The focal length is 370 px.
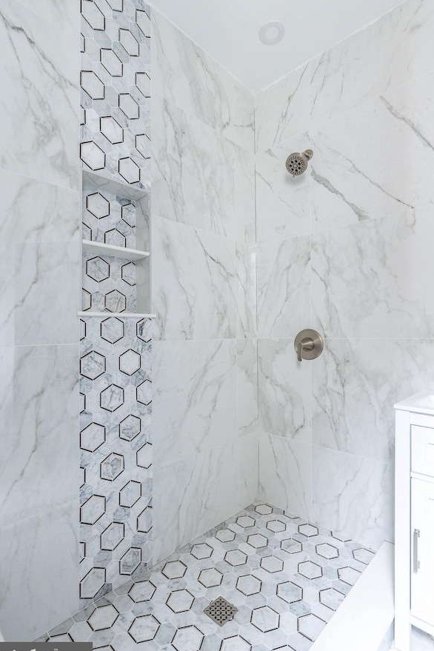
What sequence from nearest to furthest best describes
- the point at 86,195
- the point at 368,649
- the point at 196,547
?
the point at 368,649 → the point at 86,195 → the point at 196,547

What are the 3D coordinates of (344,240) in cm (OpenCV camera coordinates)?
(58, -39, 167)

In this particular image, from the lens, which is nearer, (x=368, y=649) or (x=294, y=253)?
(x=368, y=649)

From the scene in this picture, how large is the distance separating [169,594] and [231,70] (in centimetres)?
237

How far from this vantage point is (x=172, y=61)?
1593 mm

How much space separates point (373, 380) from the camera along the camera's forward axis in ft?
5.21

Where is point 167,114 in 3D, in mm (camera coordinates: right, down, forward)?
(-214, -903, 1563)

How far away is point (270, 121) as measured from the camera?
198 centimetres

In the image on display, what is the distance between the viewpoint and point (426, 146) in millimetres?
1439

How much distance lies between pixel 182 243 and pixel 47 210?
1.94 feet

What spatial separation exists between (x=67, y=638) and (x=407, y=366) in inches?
59.4

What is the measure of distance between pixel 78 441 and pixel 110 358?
0.30m

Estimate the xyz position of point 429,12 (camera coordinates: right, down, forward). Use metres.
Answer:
(0.83, -1.22, 1.43)

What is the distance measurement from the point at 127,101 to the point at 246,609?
189 cm

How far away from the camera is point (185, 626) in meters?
1.18

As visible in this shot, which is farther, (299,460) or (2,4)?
(299,460)

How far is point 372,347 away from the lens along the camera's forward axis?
159 cm

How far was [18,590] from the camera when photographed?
1.09 metres

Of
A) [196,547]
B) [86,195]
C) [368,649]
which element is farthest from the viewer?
[196,547]

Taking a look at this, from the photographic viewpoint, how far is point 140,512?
4.68 ft

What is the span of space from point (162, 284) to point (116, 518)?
0.91 metres

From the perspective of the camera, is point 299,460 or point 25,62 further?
point 299,460

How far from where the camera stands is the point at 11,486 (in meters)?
1.08
